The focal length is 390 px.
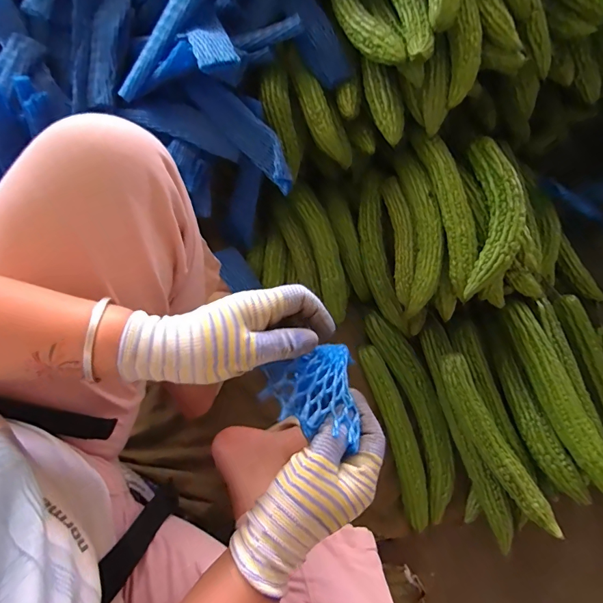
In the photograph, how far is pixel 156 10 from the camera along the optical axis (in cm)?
61.2

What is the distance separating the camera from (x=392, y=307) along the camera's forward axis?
651 millimetres

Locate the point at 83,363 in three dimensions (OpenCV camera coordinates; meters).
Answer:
(-0.151, 0.043, 0.269)

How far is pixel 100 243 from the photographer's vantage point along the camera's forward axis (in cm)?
33.4

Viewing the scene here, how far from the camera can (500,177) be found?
54.5 centimetres

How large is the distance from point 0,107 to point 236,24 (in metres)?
0.390

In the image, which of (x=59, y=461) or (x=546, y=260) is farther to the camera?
(x=546, y=260)

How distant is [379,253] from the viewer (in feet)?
2.137

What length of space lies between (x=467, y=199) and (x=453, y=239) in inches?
2.70

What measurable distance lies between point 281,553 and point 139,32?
2.486 ft

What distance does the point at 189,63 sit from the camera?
0.560m

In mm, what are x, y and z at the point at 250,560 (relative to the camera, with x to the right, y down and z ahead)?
(-34, 174, 260)

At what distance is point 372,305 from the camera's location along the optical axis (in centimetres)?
69.4

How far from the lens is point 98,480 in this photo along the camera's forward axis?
33.8 cm

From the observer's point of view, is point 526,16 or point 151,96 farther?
point 151,96

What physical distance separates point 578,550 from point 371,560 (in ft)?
1.288

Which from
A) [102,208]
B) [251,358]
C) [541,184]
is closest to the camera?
[251,358]

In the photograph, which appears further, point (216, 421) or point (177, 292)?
point (216, 421)

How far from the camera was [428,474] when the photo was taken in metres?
0.610

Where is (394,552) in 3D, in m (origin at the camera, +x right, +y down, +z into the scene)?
(0.143, 0.385, 0.593)

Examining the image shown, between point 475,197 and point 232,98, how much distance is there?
394mm

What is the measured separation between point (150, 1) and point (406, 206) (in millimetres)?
528

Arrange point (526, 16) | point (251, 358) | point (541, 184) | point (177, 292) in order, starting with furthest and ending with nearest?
point (541, 184) > point (526, 16) > point (177, 292) > point (251, 358)
